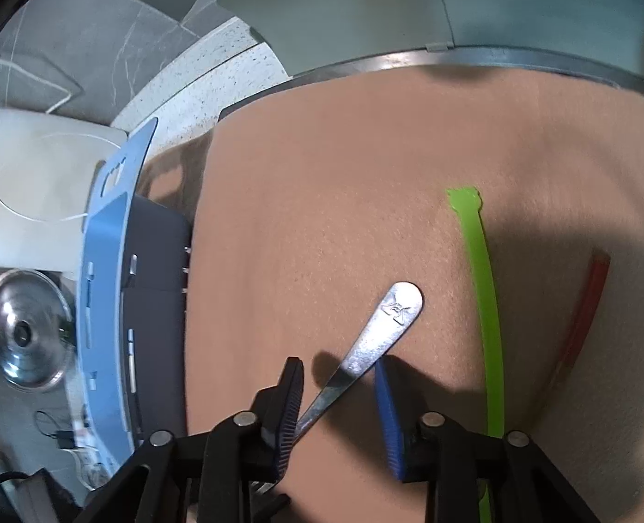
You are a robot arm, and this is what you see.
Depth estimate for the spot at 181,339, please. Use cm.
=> about 21.3 centimetres
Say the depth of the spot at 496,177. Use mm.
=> about 101 millimetres
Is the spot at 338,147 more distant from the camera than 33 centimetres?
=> no
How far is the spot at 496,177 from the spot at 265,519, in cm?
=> about 22.2 centimetres
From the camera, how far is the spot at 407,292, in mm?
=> about 115 millimetres
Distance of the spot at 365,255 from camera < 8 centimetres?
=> no
